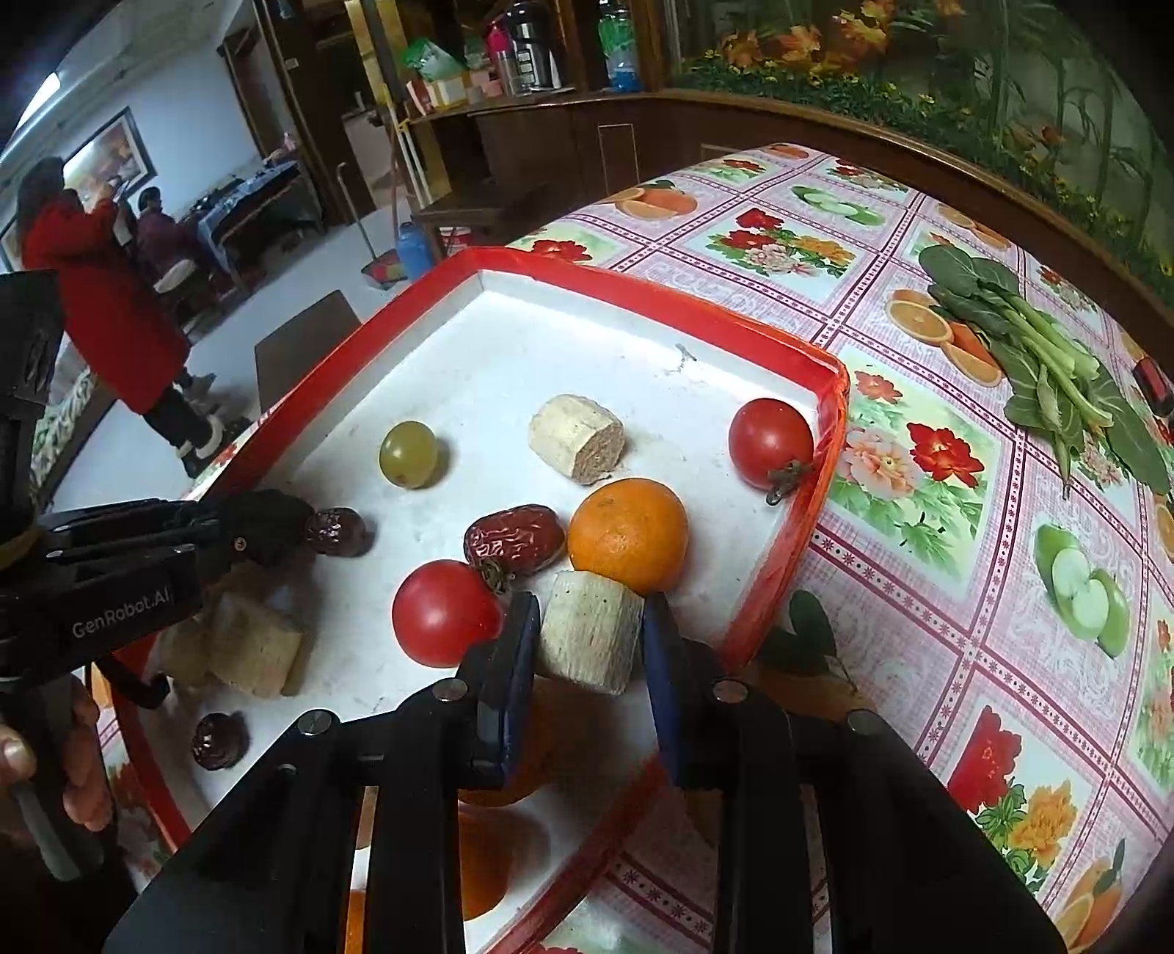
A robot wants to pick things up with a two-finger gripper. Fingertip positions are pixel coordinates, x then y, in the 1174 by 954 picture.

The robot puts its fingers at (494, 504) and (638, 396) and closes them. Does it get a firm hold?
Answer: Yes

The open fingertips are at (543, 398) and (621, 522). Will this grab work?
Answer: No

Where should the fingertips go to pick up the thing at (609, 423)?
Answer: [[505, 467], [650, 437]]

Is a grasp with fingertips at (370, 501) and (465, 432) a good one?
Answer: Yes

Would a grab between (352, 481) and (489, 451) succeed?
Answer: Yes

